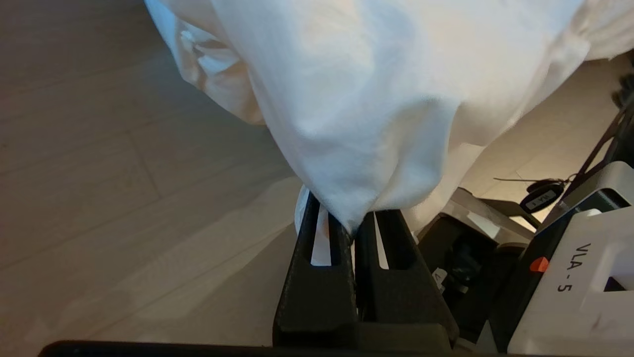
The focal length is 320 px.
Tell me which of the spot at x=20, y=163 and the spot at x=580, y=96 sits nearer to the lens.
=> the spot at x=20, y=163
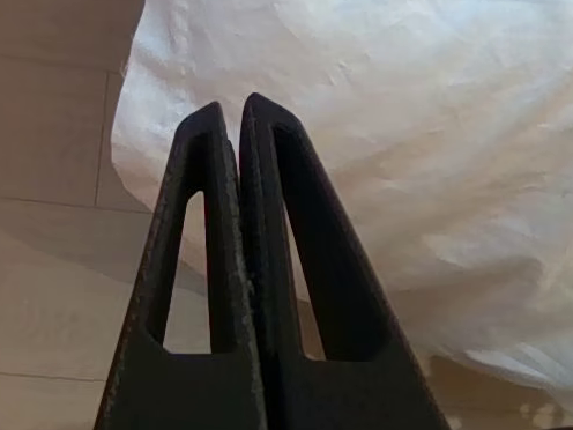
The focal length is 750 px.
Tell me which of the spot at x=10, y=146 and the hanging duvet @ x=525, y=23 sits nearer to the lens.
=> the hanging duvet @ x=525, y=23
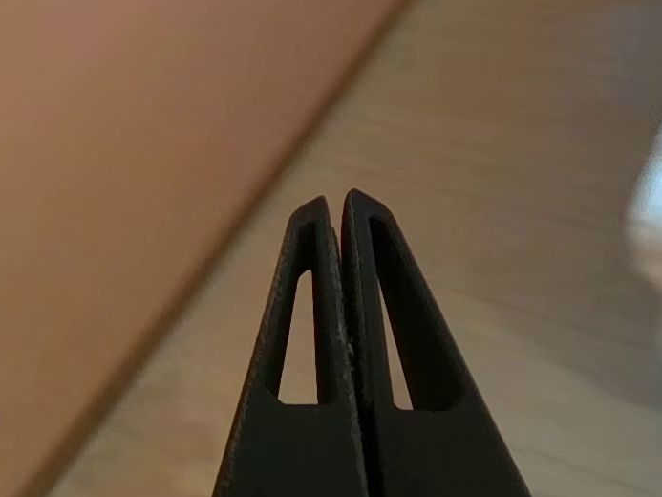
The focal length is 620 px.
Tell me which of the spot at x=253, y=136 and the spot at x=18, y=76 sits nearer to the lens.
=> the spot at x=18, y=76
